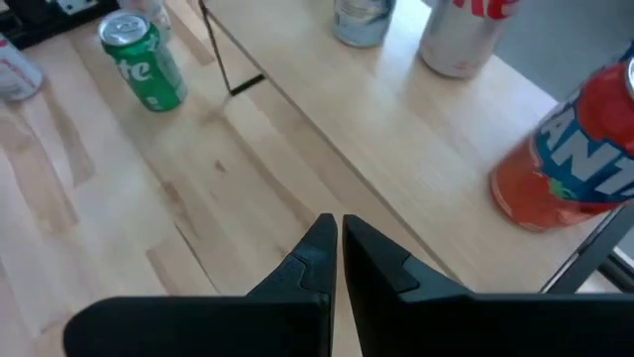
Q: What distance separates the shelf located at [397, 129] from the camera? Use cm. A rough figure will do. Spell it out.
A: Twenty-eight centimetres
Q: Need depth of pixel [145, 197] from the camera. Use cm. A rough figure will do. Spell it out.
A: Forty centimetres
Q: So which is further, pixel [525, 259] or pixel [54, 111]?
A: Pixel [54, 111]
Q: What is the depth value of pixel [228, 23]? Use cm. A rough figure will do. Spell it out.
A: Thirty-three centimetres
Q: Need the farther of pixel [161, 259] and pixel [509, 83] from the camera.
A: Pixel [161, 259]
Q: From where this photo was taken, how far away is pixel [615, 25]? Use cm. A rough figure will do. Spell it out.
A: One hundred seventy-seven centimetres
